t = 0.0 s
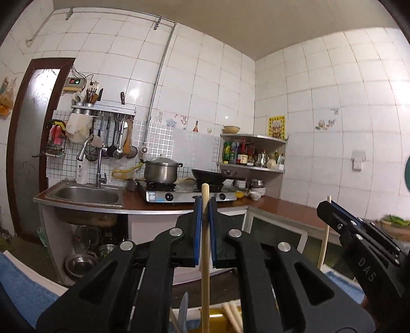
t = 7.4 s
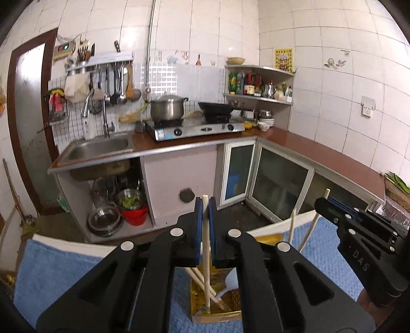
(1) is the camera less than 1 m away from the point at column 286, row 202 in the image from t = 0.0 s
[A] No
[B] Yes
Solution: [A] No
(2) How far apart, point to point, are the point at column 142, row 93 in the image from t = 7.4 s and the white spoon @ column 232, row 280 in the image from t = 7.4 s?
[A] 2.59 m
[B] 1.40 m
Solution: [B] 1.40 m
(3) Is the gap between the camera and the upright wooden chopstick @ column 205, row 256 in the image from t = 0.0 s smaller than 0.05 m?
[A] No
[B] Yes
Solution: [A] No
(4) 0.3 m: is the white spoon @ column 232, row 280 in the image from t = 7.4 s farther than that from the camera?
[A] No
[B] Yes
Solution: [A] No
